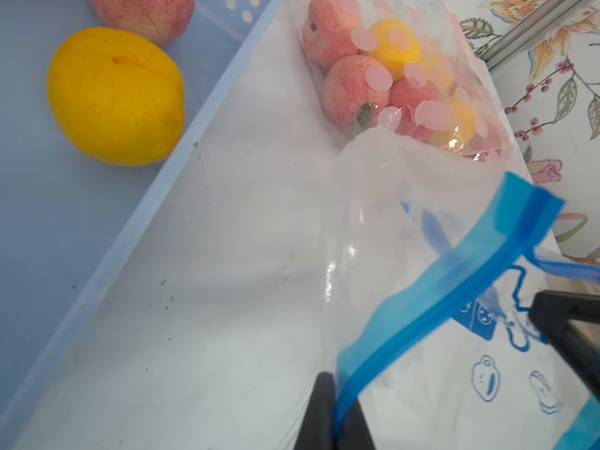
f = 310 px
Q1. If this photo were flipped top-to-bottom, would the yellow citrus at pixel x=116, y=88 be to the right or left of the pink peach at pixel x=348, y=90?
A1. Left

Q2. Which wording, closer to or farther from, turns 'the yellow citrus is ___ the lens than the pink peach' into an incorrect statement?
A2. Farther from

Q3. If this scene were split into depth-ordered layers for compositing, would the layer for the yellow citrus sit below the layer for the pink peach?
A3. No

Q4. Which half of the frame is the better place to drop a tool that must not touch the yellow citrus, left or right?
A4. Right

